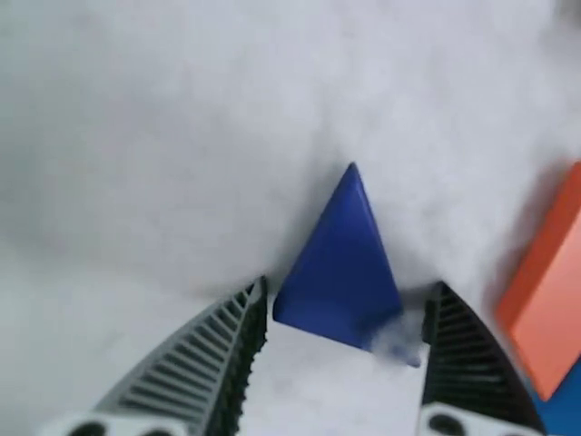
- What is the distance between the camera and the point at 487,203 (mm)? A rough figure will do.
- about 109 millimeters
- From the camera's point of view, which is nearer: the point at 247,16 or the point at 220,216?
- the point at 247,16
- Which object has the greater depth, the point at 450,37 or the point at 308,256?
- the point at 308,256
- Please tell me the depth of the point at 257,182 as seen from the camera. Give it in mm. A rough figure will do.
- about 108 millimeters
- The point at 393,201 is how far from the camera (mm)? A rough figure will do.
- about 110 millimeters
- How distant is the point at 247,16 from the point at 450,37 (mm)? A rough figure will do.
- about 46 millimeters
